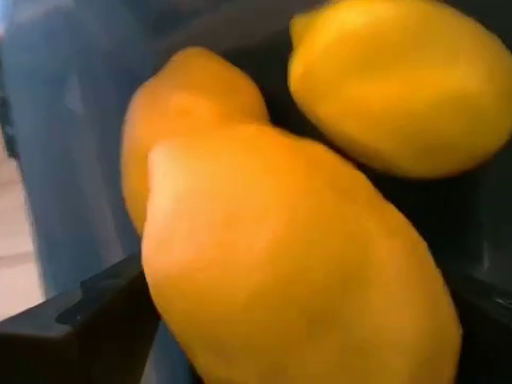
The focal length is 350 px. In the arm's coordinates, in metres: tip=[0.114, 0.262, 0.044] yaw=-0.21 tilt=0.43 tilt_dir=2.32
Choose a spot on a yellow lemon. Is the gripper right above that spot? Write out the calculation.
Yellow lemon: at (302, 266)
Going straight down, the gripper lands at: (272, 255)
Offset right in the picture ≈ 0.016 m
Offset up in the picture ≈ 0.011 m, ignoring height (the point only appears below the landing spot because of the viewpoint)
Picture right, in the arm's axes = (cos(yaw), sin(yaw)) = (cos(-0.21), sin(-0.21)) = (0.978, -0.208)
Picture up, in the arm's axes = (-sin(yaw), cos(yaw)) = (0.208, 0.978)
Move = offset right × picture right + offset up × picture up = 0.016 × (0.978, -0.208) + 0.011 × (0.208, 0.978) = (0.018, 0.007) m
New position = tip + move = (0.114, 0.262) + (0.018, 0.007) = (0.132, 0.269) m
Length of the move = √(0.018² + 0.007²) = 0.019 m
Lined up (within 0.02 m)? 0.019 < 0.02, so yes
